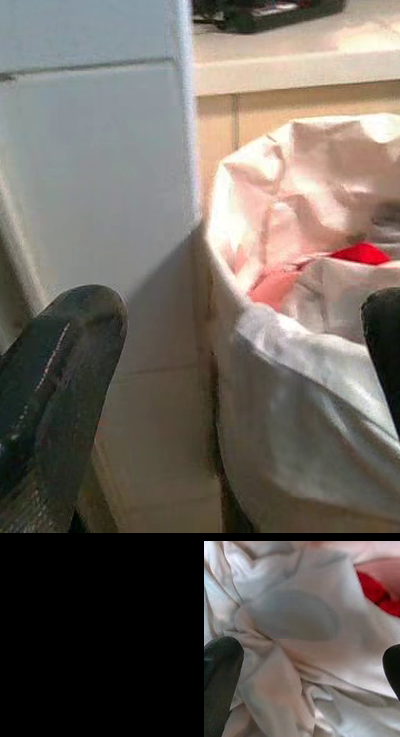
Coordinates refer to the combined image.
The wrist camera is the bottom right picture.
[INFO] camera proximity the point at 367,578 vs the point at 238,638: The point at 238,638.
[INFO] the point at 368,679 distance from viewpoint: 134 millimetres.
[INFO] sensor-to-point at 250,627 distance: 142 millimetres.
